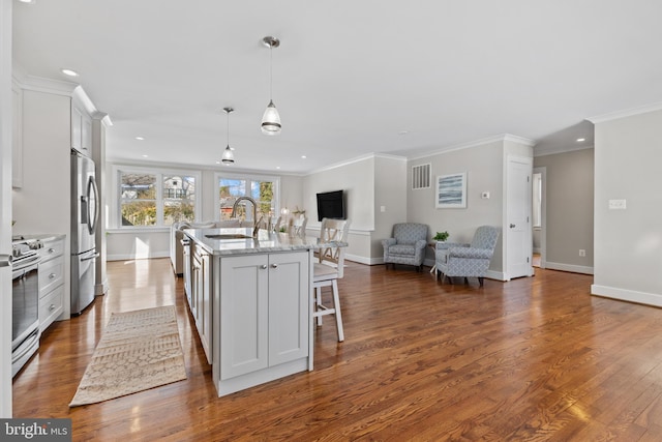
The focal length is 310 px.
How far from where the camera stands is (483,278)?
16.6 feet

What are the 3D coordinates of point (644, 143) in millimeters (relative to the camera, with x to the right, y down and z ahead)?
(3804, -940, 3729)

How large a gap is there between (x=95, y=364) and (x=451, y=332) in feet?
9.38

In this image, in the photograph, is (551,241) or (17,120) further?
(551,241)

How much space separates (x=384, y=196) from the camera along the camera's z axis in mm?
6719

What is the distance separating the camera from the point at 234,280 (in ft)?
6.04

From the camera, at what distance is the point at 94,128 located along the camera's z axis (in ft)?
13.1

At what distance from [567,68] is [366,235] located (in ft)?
14.8

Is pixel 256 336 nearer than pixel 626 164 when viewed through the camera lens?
Yes

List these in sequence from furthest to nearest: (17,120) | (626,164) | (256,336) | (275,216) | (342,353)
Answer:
(275,216), (626,164), (17,120), (342,353), (256,336)

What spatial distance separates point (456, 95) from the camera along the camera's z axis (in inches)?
133

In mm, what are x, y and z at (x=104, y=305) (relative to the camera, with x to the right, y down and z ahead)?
(-2655, 996, 3615)

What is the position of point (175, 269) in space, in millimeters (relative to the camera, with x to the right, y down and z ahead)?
(-2703, 844, 5344)

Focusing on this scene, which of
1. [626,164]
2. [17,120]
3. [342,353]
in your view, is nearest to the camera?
[342,353]

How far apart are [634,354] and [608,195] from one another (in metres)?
2.49

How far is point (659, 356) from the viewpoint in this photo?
237 cm

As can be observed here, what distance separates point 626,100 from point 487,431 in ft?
13.3

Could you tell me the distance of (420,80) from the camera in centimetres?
298

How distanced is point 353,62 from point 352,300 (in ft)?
8.73

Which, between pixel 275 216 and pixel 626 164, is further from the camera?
pixel 275 216

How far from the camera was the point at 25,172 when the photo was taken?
2.95m

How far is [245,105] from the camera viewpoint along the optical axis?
3697 millimetres

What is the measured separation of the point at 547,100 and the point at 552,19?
5.68 ft
